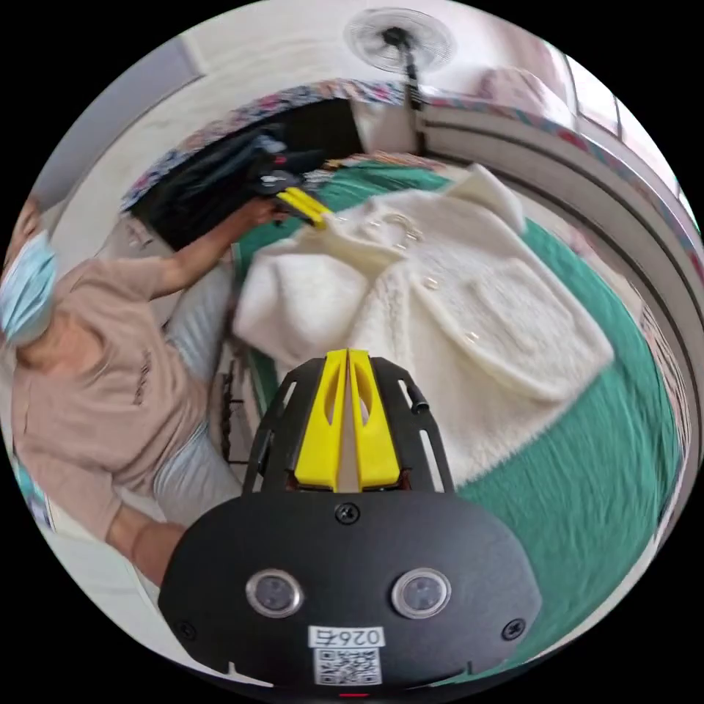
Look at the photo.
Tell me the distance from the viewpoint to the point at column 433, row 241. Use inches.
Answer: The point at column 433, row 241 sits about 15.5 in away.
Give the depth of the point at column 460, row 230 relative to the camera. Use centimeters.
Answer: Maybe 37.6 cm.
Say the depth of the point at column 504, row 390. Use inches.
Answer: 9.5 in.
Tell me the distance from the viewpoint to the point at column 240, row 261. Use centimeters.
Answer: I'd say 58.4 cm.
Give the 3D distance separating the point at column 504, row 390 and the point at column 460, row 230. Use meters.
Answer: Roughly 0.360 m in a straight line.
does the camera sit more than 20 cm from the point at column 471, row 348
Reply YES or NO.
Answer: YES
